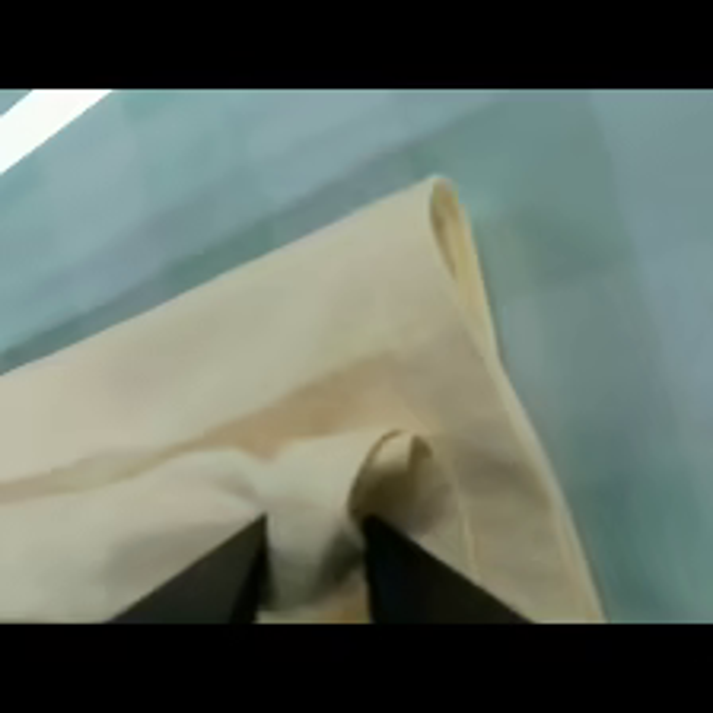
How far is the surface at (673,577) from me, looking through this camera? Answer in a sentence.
Seen from the camera, the surface at (673,577) lies at a depth of 13.8 centimeters.
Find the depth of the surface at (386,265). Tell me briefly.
The surface at (386,265) is at a depth of 15.9 centimeters.
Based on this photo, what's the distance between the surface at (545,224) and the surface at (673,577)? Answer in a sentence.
The segment joining the surface at (545,224) and the surface at (673,577) has a length of 7.1 centimeters.
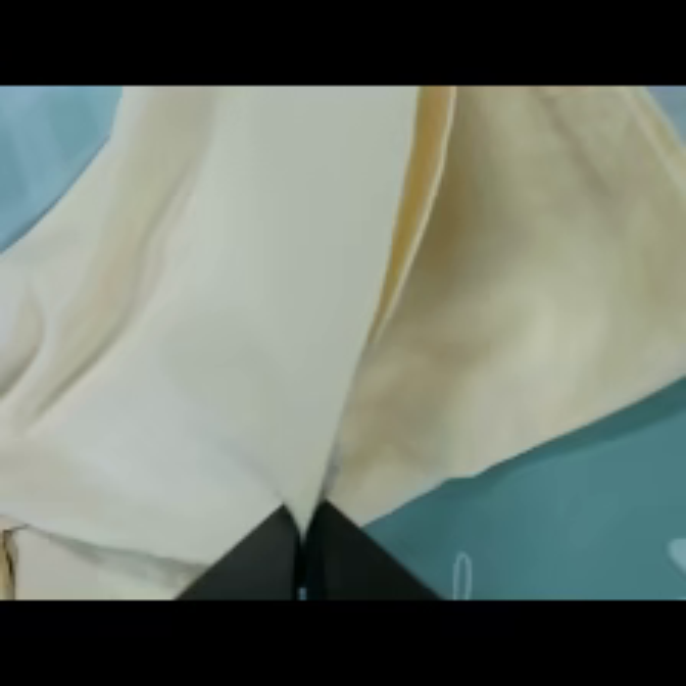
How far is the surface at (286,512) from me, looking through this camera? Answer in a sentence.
Seen from the camera, the surface at (286,512) lies at a depth of 18.1 centimeters.
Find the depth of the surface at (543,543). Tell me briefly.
The surface at (543,543) is at a depth of 25.0 centimeters.
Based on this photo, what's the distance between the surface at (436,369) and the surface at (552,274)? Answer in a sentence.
The segment joining the surface at (436,369) and the surface at (552,274) has a length of 5.4 centimeters.
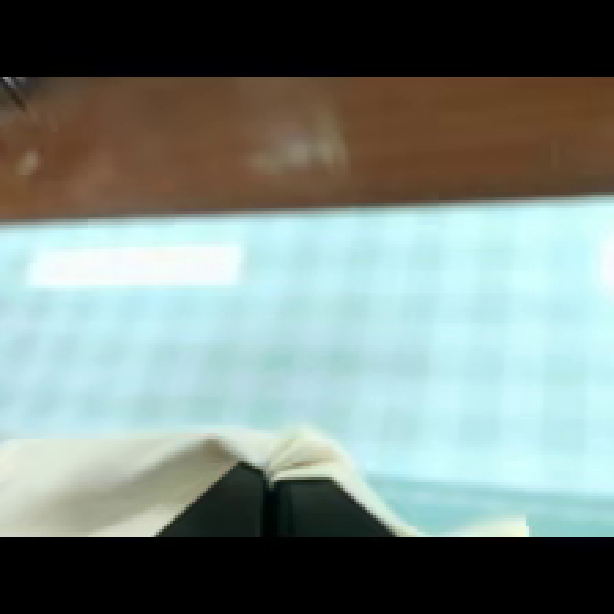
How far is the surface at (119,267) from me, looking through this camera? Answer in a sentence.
Seen from the camera, the surface at (119,267) lies at a depth of 89.9 centimeters.
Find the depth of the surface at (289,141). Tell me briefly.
The surface at (289,141) is at a depth of 187.5 centimeters.
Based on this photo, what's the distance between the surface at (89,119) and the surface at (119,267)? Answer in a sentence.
The segment joining the surface at (89,119) and the surface at (119,267) has a length of 156.1 centimeters.
